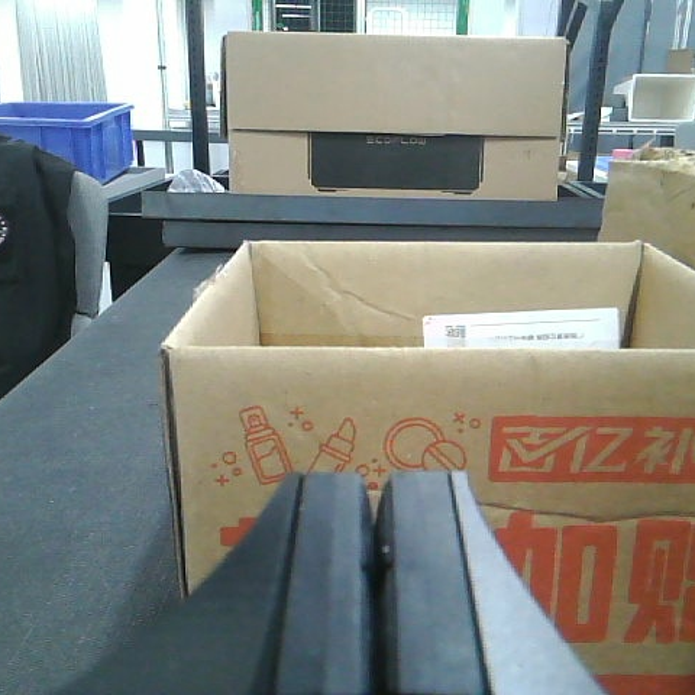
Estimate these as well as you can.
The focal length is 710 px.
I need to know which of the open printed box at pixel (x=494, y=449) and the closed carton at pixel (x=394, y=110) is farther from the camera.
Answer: closed carton
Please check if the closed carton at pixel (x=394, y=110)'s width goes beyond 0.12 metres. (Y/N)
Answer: Y
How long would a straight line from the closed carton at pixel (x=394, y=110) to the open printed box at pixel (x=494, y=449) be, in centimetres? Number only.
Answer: 81.6
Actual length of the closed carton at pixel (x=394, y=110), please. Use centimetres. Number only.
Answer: 46.0
